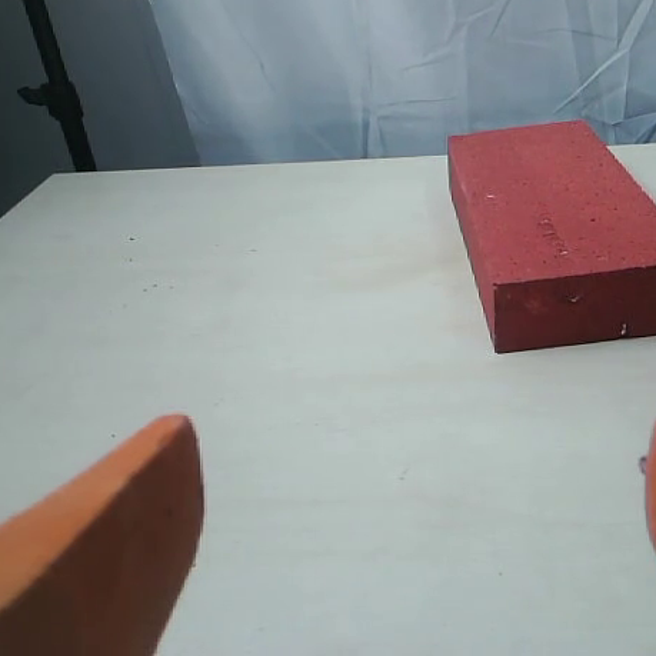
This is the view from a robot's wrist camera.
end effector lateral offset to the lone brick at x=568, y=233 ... right by 9.4 centimetres
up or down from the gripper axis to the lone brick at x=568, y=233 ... down
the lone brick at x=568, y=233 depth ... 43.8 centimetres
